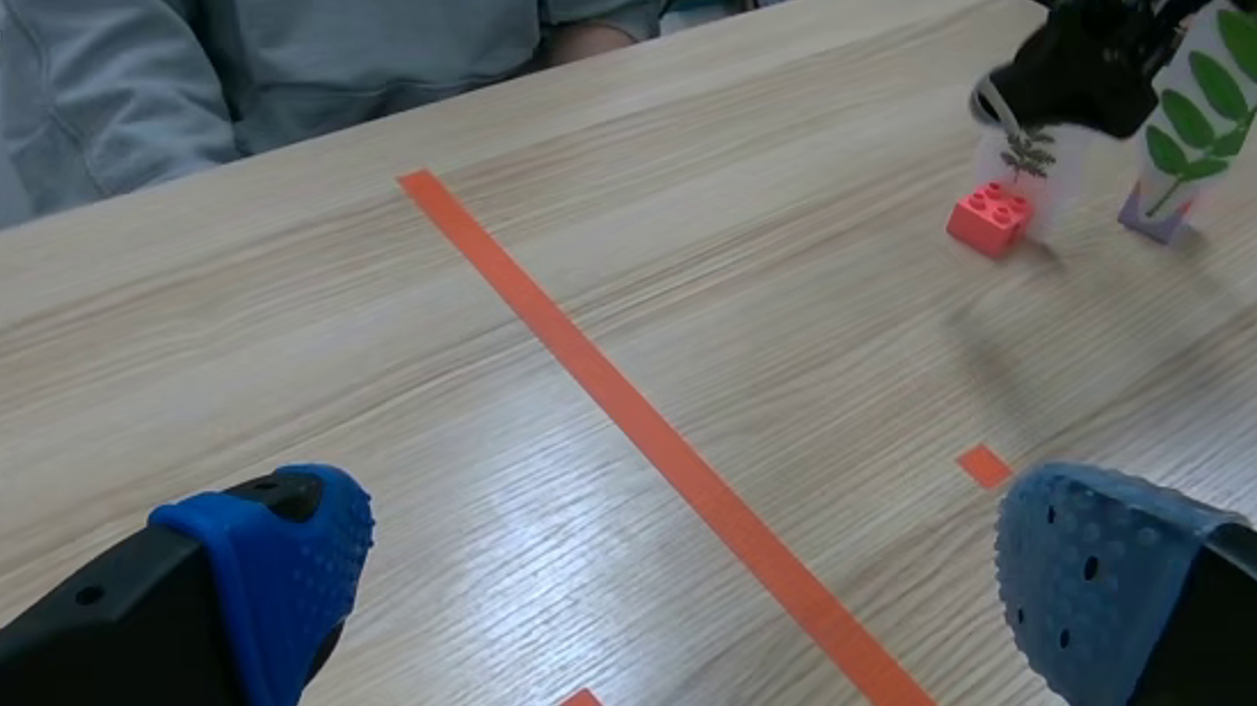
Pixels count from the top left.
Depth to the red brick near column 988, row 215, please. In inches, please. 19 in
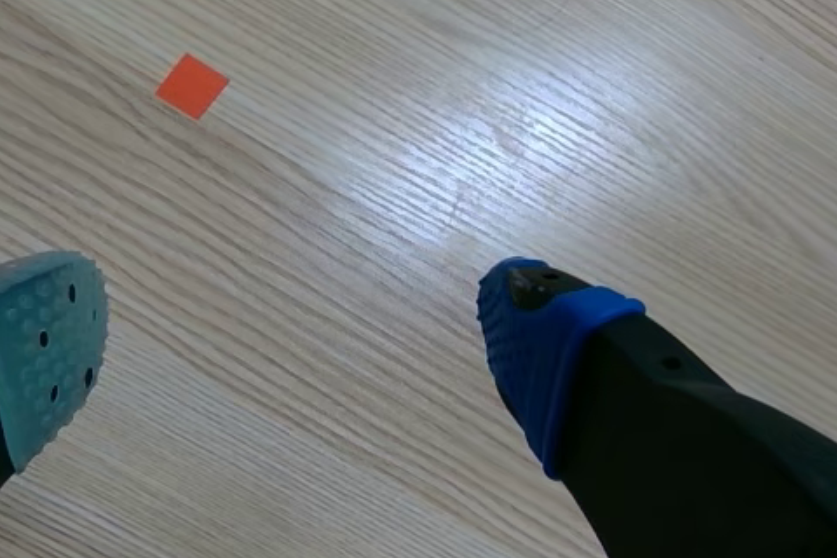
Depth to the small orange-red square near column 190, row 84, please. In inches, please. 10 in
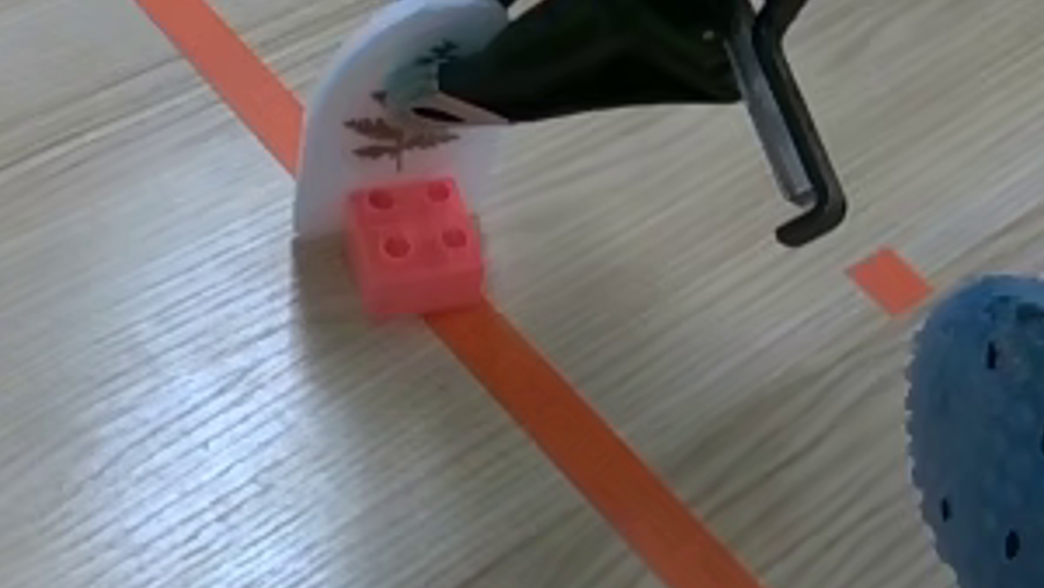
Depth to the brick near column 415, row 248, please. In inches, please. 15 in
